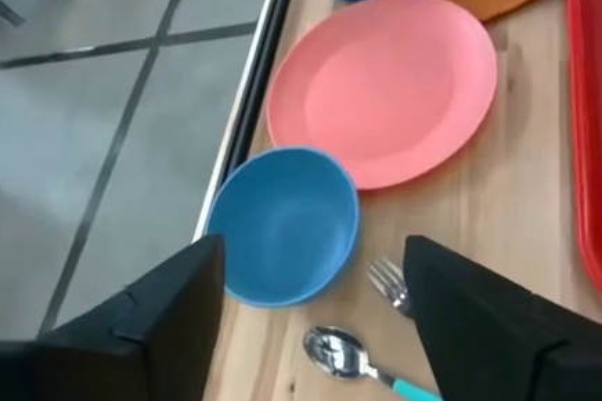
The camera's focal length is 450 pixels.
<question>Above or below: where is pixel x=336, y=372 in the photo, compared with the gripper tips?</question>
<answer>below</answer>
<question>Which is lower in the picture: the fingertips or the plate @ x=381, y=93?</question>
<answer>the fingertips</answer>
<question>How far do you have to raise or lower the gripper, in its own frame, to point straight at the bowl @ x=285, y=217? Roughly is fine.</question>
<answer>down 14 centimeters</answer>
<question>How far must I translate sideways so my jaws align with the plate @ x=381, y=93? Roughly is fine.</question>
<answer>right 10 centimeters</answer>
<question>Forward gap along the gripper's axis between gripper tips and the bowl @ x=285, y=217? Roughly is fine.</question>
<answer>around 32 centimeters</answer>
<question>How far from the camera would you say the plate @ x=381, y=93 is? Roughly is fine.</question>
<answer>around 49 centimeters</answer>
